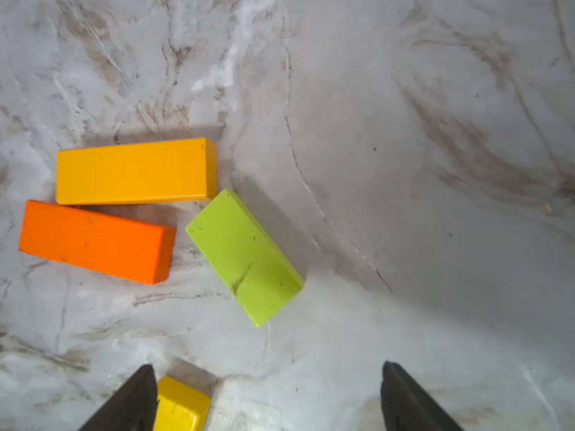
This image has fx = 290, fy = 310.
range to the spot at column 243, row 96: 6.3 inches.
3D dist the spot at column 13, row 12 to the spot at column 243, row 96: 6.8 inches.
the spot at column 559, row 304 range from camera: 5.4 inches.
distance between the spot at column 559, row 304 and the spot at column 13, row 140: 12.4 inches.
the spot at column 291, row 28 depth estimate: 6.2 inches.
